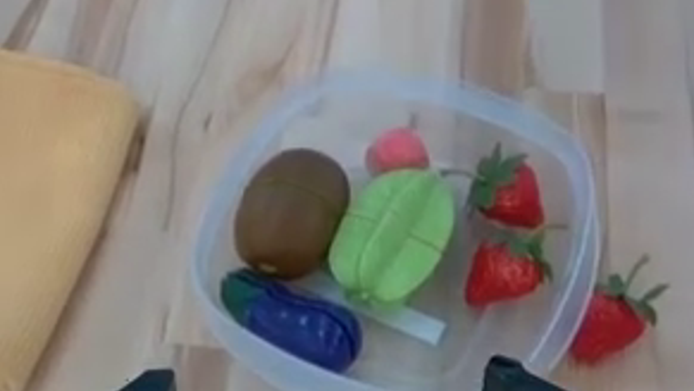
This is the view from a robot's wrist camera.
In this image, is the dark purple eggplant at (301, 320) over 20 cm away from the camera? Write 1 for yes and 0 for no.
1
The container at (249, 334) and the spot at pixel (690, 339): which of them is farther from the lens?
It would be the spot at pixel (690, 339).
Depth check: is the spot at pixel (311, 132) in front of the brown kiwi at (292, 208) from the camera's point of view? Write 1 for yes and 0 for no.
0
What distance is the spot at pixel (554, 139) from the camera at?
Maybe 38.0 cm.
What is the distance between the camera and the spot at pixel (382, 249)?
Around 34.9 cm.
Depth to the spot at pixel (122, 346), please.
Roughly 37.2 cm from the viewpoint.
